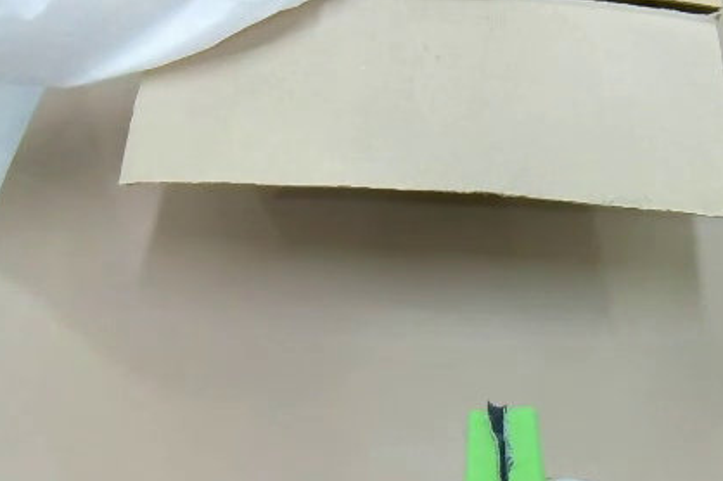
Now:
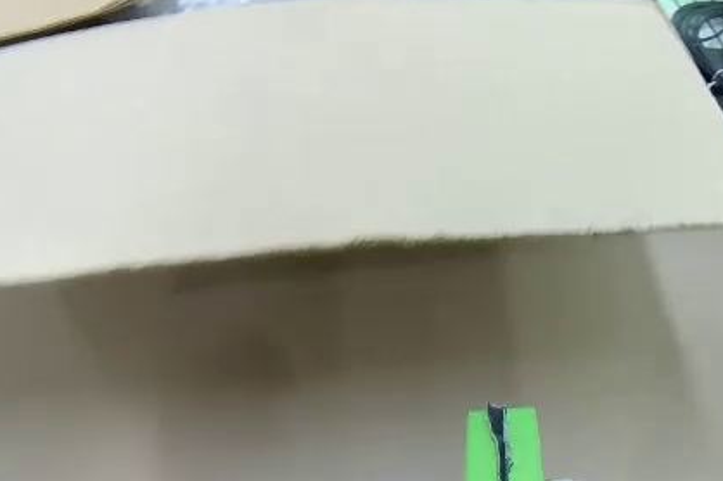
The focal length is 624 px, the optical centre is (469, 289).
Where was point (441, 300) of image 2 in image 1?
[530, 214]
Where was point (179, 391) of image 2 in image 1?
[329, 249]
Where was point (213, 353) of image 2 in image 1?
[358, 226]
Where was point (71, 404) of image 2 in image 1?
[244, 248]
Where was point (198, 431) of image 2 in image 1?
[339, 278]
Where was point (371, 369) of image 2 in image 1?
[471, 254]
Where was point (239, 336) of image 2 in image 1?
[379, 217]
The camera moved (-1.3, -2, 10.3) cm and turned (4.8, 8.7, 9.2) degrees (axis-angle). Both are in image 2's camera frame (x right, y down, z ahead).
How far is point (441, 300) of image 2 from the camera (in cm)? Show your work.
In image 1: (530, 214)
Lens distortion: small
With the camera's turn undone = (530, 214) rotated by (-4.8, -8.7, -9.2) degrees = (427, 265)
Disparity in y = 265 − 300 = -35 px
Pixels from centre = 265 − 289 = -24 px
Depth = (focal length × move down − pixels from centre × move ahead) ÷ disparity = (624 × (-2) − (-24) × 10.3) ÷ (-35) = (-1248 − (-247.2)) ÷ (-35) = -1000.8 ÷ (-35) = 28.6 cm
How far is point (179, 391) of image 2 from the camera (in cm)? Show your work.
In image 1: (329, 249)
Lens distortion: too large to triangulate
Depth ≈ 25.0 cm
